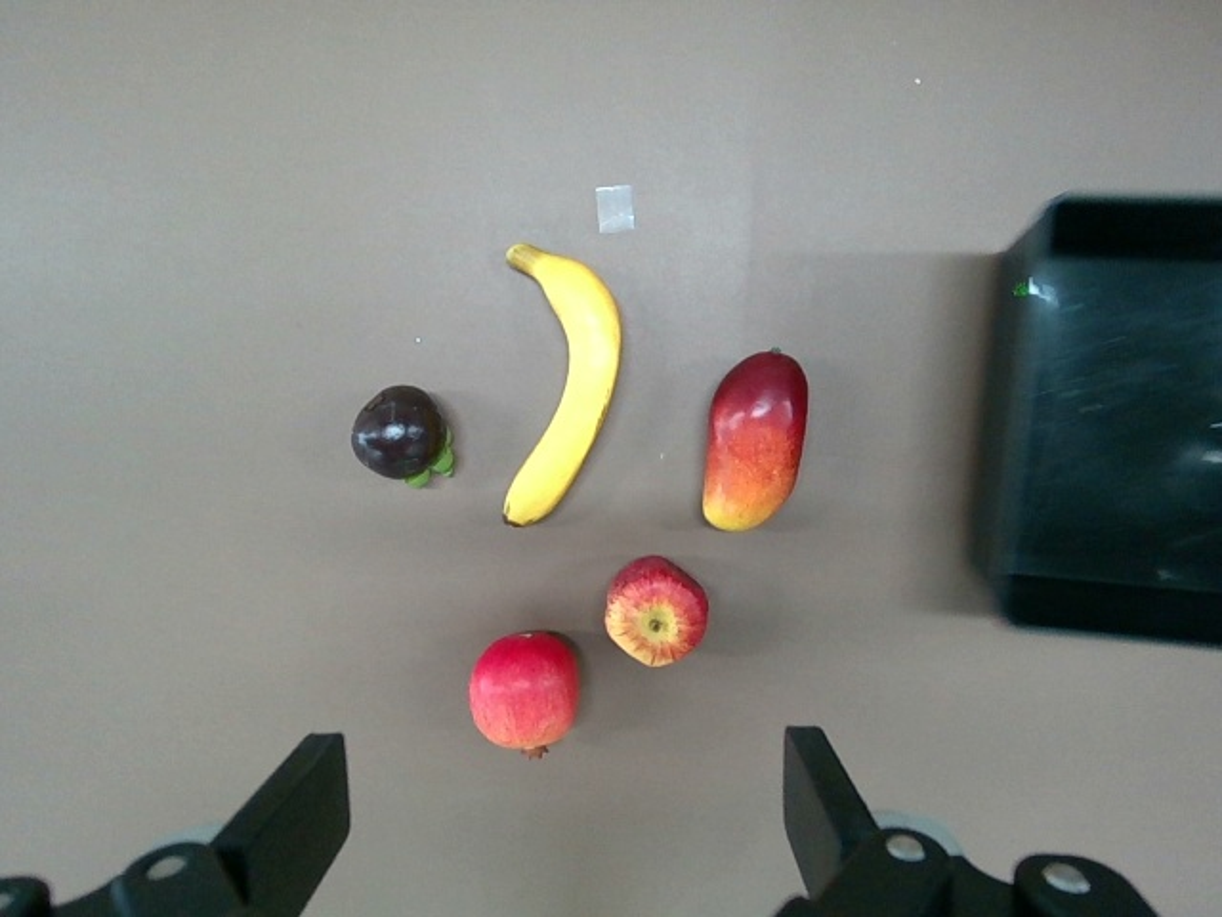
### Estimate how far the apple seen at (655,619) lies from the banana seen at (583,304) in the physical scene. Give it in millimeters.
roughly 211 mm

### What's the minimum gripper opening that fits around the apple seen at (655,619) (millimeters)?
69 mm wide.

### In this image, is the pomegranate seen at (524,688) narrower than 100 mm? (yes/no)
Yes.

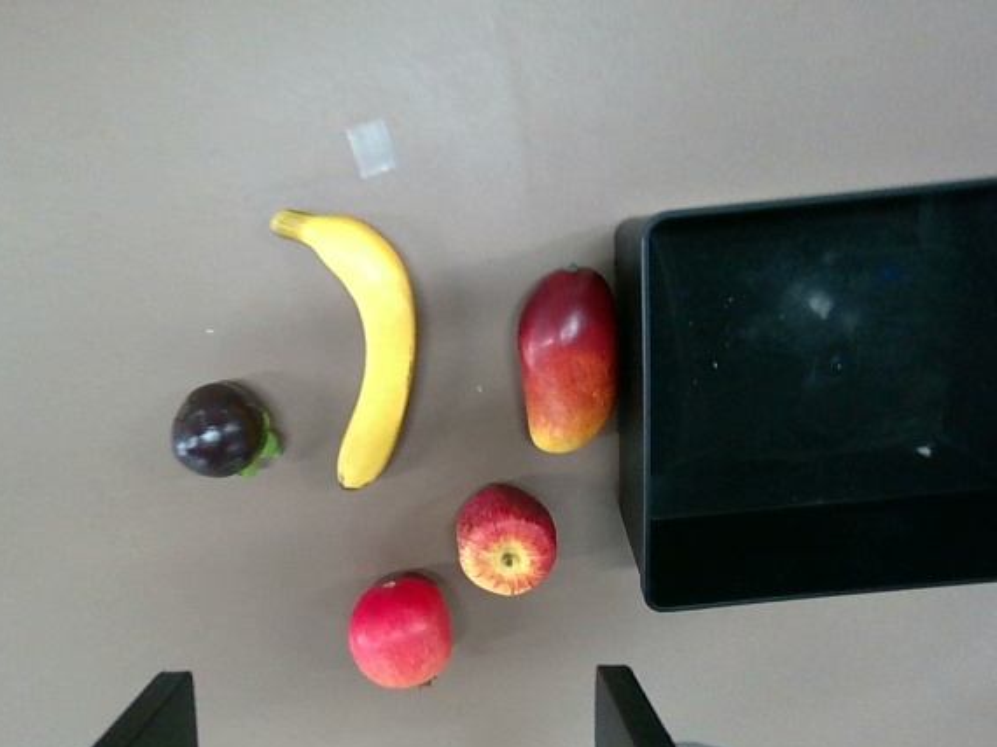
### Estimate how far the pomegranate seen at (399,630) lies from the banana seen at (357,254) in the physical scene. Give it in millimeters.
roughly 256 mm

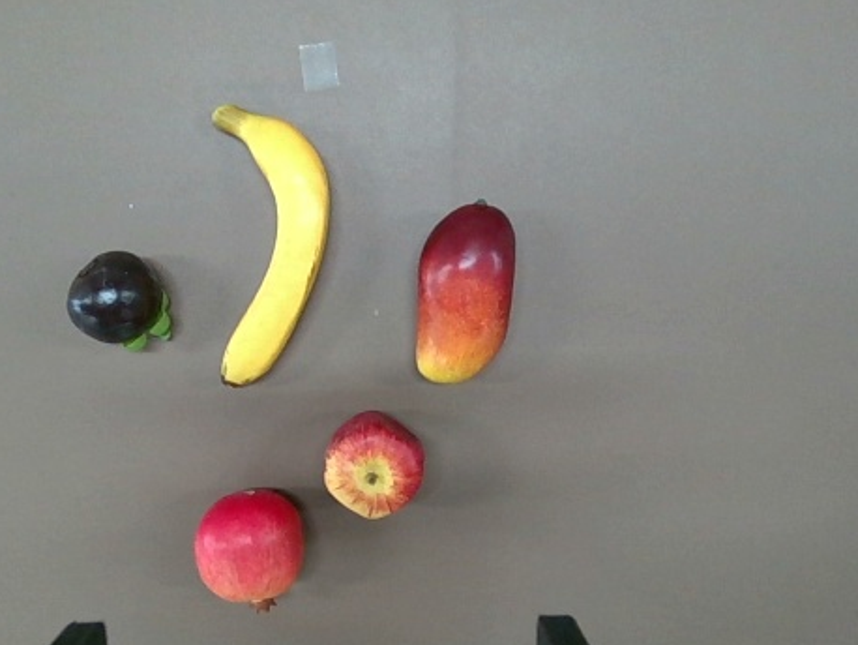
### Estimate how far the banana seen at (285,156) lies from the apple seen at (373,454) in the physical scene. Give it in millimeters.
roughly 205 mm

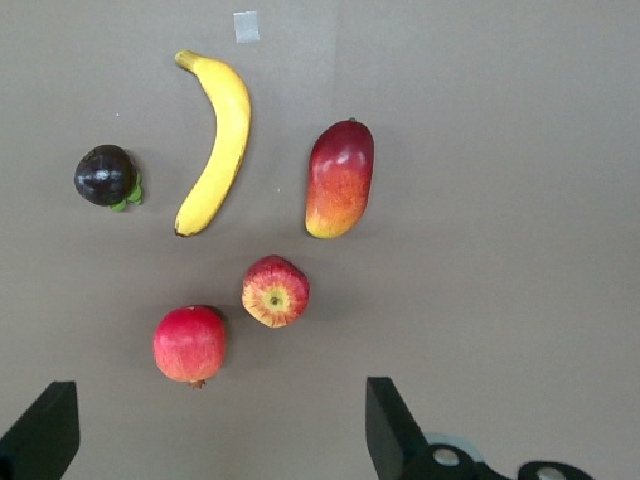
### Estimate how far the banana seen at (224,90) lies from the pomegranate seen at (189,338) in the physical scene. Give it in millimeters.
roughly 252 mm

